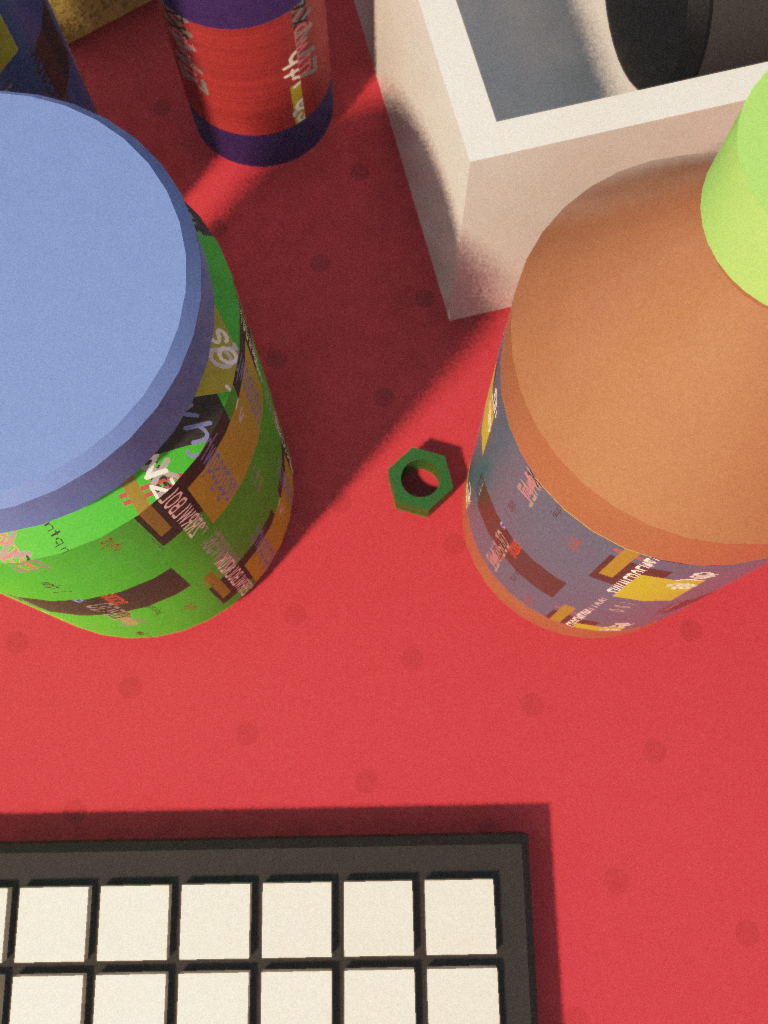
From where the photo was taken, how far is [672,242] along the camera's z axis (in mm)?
126

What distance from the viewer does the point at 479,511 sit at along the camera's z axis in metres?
0.220

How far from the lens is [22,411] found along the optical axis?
14.0 centimetres

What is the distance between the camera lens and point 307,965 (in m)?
0.216

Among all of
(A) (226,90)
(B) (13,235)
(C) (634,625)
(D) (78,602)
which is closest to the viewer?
(B) (13,235)

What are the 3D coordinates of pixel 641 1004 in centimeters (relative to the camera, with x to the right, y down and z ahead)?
(6.3, 12.0, 22.6)

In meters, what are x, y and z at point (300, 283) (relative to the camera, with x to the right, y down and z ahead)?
(-0.025, -0.068, 0.278)

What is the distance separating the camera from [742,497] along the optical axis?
13.7 centimetres

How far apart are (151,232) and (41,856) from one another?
15.4 centimetres

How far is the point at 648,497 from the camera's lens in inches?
5.56

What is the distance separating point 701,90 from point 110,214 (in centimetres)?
13.6

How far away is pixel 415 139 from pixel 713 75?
0.082 m

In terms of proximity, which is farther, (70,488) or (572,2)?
(572,2)

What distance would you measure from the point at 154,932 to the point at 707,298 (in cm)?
18.3

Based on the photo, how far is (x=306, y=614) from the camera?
0.825 ft

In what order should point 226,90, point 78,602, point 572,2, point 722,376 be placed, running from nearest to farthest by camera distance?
point 722,376 → point 78,602 → point 226,90 → point 572,2

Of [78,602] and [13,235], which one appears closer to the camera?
[13,235]

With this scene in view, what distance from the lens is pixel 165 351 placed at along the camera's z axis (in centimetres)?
14.2

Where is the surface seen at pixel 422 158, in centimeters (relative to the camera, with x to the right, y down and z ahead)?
(1.1, -9.7, 25.4)

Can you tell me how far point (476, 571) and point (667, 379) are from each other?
0.130m

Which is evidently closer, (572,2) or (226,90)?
(226,90)

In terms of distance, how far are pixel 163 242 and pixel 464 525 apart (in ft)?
0.425

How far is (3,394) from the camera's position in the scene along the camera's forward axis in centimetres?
14.1
